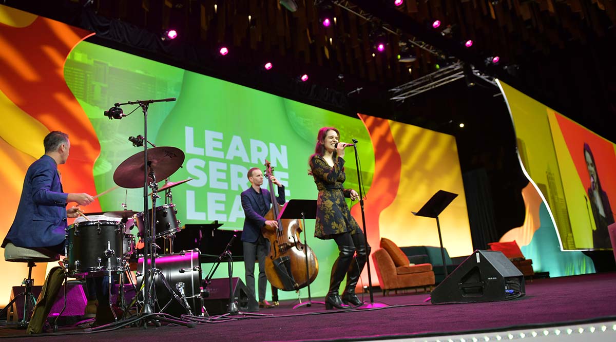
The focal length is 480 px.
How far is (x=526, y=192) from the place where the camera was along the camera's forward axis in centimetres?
1110

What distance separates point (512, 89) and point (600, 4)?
2.34m

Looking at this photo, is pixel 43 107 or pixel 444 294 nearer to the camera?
pixel 444 294

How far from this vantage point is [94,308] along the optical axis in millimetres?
4168

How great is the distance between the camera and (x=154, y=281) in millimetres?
3500

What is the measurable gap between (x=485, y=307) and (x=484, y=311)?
1.18 feet

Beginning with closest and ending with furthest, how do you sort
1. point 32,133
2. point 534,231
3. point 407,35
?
point 32,133 < point 407,35 < point 534,231

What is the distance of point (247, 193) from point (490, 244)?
19.7 ft

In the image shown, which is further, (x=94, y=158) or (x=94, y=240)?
(x=94, y=158)

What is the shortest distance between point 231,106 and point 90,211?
2776 millimetres

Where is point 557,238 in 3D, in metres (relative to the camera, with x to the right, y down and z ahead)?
(5.66, 1.53, 10.95)

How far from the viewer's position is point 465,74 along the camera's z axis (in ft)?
30.7

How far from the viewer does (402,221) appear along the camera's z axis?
9961 mm

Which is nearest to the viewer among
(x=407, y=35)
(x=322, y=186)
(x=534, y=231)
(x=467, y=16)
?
(x=322, y=186)

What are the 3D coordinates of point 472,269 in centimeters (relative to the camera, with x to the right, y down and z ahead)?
(120, 72, 352)

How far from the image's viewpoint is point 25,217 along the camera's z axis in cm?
339

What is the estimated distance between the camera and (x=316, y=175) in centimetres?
392

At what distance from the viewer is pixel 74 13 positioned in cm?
649

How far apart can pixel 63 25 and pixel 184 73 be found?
1.69 metres

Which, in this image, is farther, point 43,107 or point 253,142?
point 253,142

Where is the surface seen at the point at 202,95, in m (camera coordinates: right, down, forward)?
(-1.60, -1.14, 7.34)

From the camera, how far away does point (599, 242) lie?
30.1 feet

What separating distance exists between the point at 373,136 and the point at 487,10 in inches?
134
